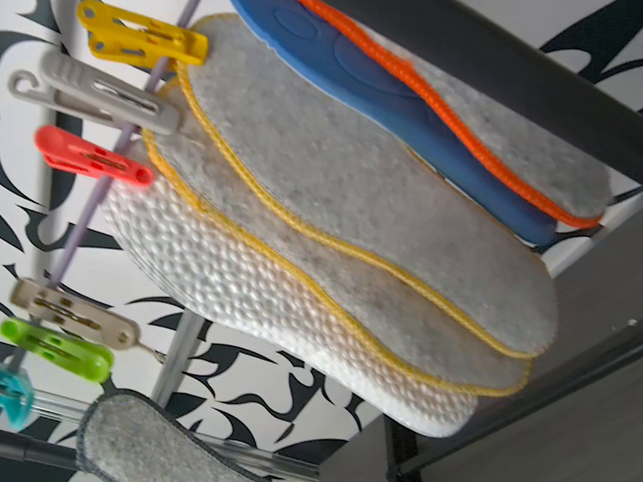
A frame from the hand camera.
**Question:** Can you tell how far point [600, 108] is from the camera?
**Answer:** 19.6 centimetres

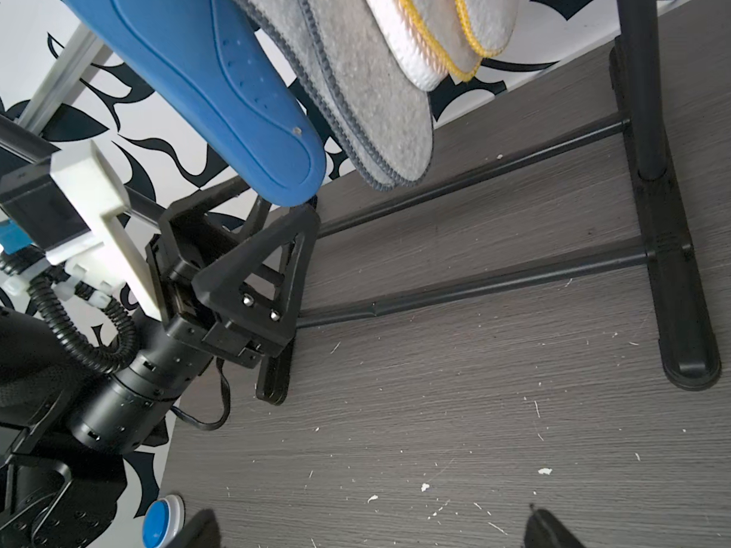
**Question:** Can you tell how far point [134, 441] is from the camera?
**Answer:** 27.4 centimetres

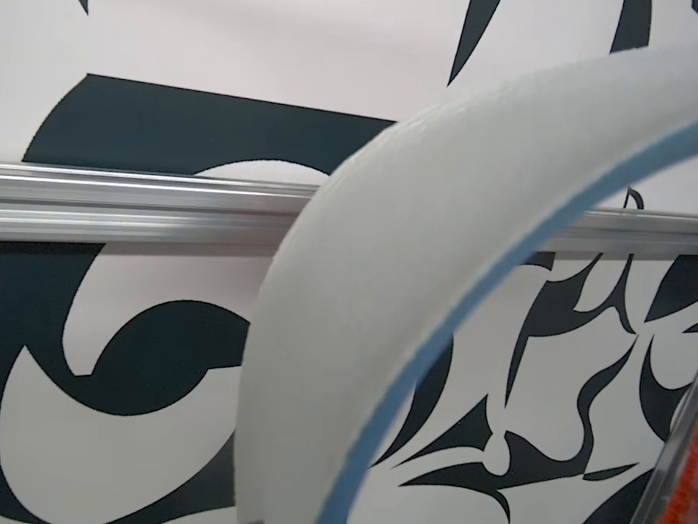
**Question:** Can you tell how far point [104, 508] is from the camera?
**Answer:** 31.7 centimetres

